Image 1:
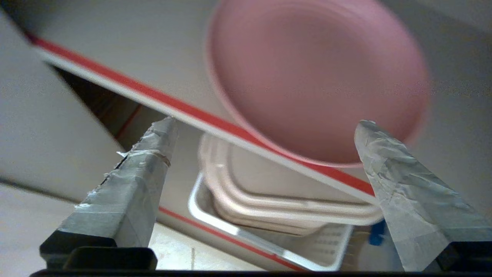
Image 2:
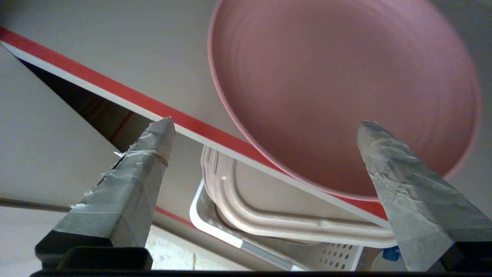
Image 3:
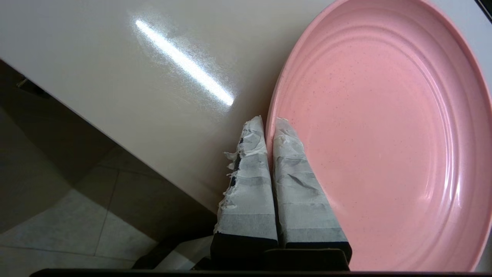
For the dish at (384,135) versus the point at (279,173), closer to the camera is the point at (279,173).
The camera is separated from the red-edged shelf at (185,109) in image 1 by 7.8 inches.
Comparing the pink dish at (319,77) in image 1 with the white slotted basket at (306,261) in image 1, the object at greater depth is the white slotted basket.
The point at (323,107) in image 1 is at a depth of 8.4 inches.
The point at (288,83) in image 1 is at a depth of 8.5 inches.
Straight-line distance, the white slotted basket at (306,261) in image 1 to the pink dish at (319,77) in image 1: 11.3 inches.
